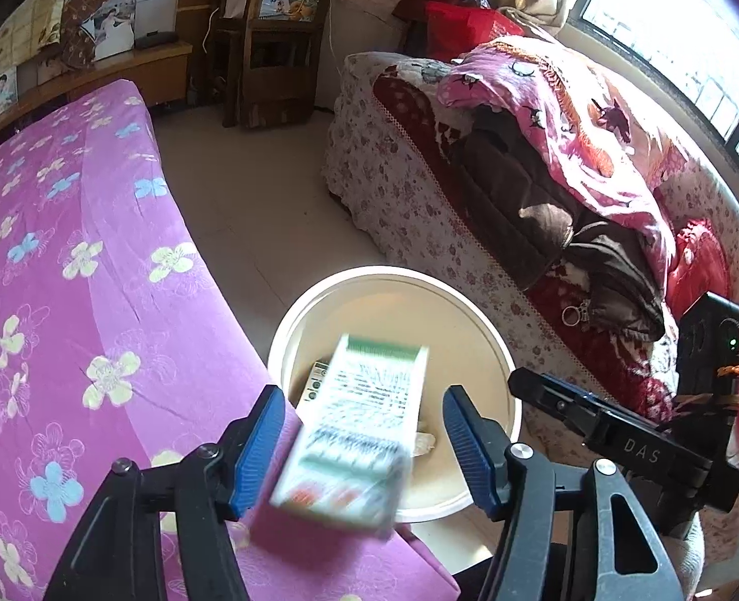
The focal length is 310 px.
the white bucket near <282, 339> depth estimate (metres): 0.262
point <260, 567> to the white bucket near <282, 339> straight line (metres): 0.190
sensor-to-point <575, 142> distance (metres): 0.443
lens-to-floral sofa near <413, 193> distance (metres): 0.654
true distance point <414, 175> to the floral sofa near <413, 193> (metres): 0.045
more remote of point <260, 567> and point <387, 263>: point <387, 263>
